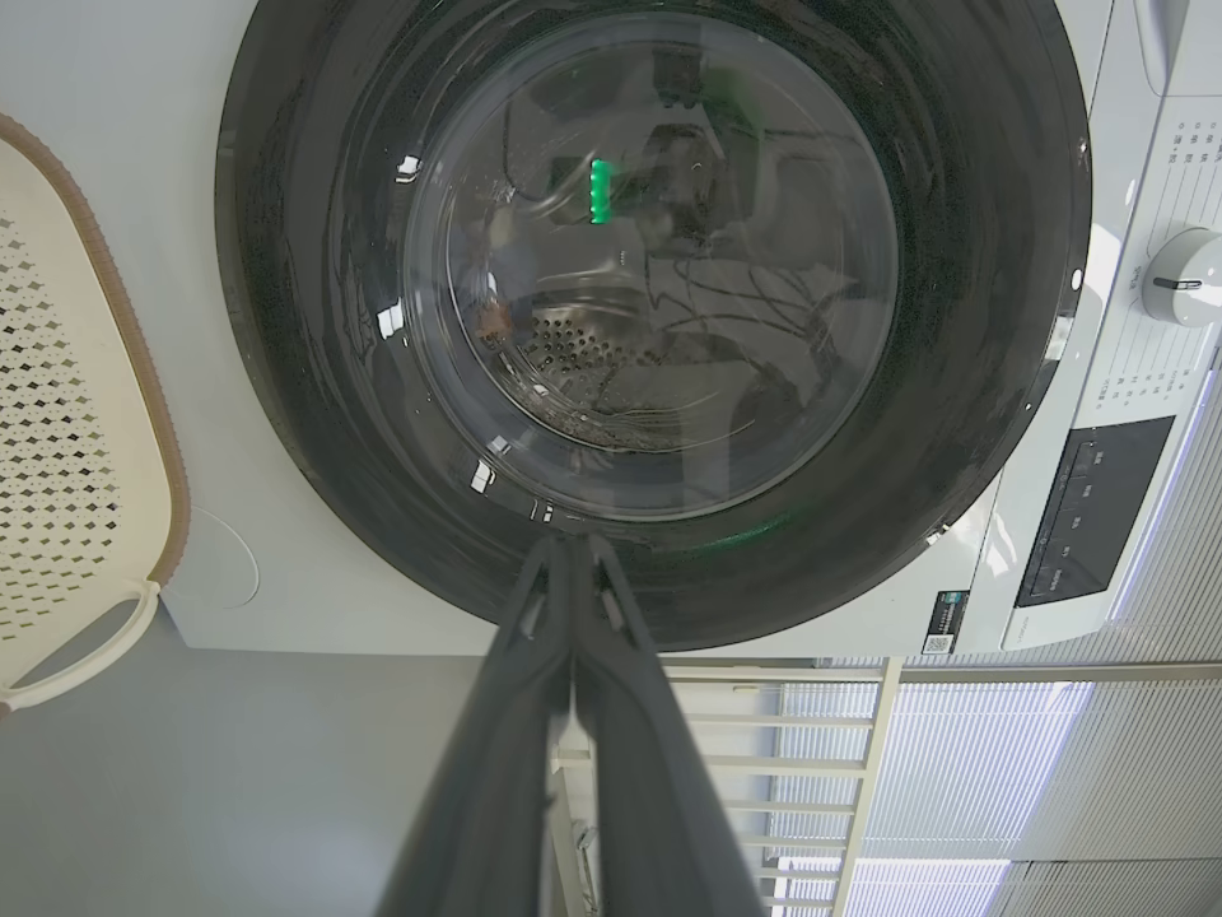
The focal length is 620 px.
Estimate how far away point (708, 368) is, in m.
0.384
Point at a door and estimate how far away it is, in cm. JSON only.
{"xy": [984, 317], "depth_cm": 30.7}
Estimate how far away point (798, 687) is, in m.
1.449
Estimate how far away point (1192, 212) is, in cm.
31.1
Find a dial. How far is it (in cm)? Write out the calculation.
Position in the image: (1193, 275)
Endpoints: (1180, 324), (1212, 230)
Size in pixels = sqrt((1212 - 1180)^2 + (324 - 230)^2) = 99 px
Real size ≈ 5.0 cm
Depth = focal length * real size / size in pixels = 620 * 5.0 / 99 = 31.3 cm
